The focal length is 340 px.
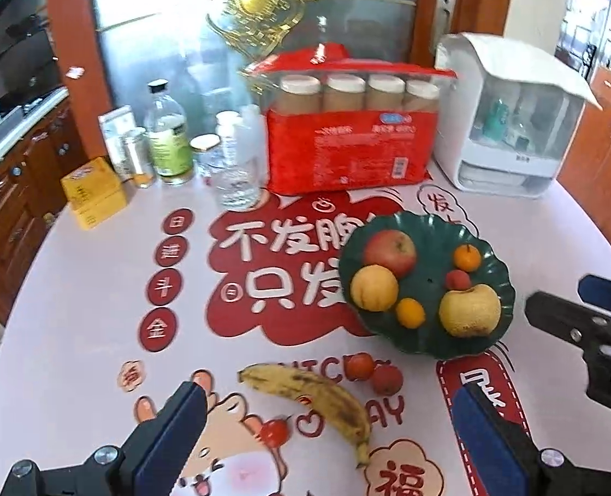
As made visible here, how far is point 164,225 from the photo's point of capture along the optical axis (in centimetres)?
51.7

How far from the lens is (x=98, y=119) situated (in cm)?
55.6

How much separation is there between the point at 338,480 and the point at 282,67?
502 millimetres

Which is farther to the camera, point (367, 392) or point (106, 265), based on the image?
point (106, 265)

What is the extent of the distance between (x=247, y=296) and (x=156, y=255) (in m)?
0.168

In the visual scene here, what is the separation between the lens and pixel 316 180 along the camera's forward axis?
0.533 m

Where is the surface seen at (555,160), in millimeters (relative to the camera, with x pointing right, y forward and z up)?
(470, 499, 188)

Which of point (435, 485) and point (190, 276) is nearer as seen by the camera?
point (435, 485)

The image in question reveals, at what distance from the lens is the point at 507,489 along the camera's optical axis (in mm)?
57

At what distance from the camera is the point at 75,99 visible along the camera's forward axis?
0.513 m

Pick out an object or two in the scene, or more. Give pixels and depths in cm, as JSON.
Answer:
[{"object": "spotted banana", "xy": [315, 396], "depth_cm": 29.2}, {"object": "red apple", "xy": [389, 252], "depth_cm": 39.0}, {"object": "yellow box", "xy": [92, 191], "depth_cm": 52.2}, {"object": "white appliance", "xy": [508, 139], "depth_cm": 50.0}, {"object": "small red fruit", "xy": [457, 280], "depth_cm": 38.5}, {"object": "cherry tomato", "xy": [276, 432], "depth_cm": 27.6}]

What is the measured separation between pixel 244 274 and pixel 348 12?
1.667ft

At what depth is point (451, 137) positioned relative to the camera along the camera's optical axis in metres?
0.544

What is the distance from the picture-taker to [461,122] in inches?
19.66

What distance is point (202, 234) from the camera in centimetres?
49.6

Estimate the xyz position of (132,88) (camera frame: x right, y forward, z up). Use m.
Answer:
(-0.345, 0.558, 0.331)

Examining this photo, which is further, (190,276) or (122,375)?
(190,276)

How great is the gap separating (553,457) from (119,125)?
2.389 ft
